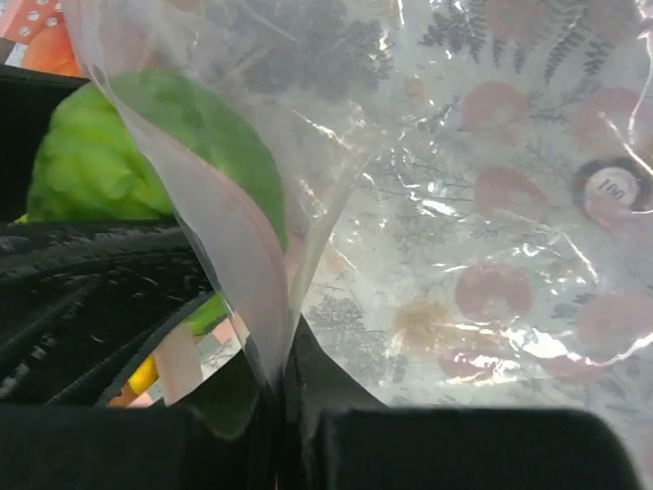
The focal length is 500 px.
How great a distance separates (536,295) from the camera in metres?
0.327

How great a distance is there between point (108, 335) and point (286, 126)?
11.34 inches

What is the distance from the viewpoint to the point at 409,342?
36.1 cm

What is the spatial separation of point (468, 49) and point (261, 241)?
0.259 meters

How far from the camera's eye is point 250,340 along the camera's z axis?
108 mm

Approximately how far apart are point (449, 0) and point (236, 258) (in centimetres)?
28.0

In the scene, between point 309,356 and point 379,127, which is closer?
point 309,356

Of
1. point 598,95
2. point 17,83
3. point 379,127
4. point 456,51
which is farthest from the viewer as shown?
point 379,127

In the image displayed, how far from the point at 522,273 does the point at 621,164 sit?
3.28 inches

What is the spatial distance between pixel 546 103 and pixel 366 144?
0.114 meters

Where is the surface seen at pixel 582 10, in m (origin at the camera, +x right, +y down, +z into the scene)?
(0.146, -0.134, 0.299)

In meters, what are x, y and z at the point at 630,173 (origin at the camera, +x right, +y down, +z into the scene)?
(0.175, -0.041, 0.301)

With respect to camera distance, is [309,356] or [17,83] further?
[17,83]

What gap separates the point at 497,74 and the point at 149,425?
331 mm

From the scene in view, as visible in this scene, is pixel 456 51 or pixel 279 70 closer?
pixel 456 51

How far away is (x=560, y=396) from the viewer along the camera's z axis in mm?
329

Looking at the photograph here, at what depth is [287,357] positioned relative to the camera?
10.4 cm

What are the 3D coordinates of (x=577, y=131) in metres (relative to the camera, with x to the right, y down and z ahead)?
(0.148, -0.067, 0.307)

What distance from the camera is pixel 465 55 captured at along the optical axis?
1.063 ft

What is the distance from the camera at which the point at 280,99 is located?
372 mm

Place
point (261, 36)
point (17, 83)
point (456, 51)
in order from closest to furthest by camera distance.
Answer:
point (17, 83) → point (456, 51) → point (261, 36)

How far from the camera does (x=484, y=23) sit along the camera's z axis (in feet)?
1.042

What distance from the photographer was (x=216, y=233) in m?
0.111
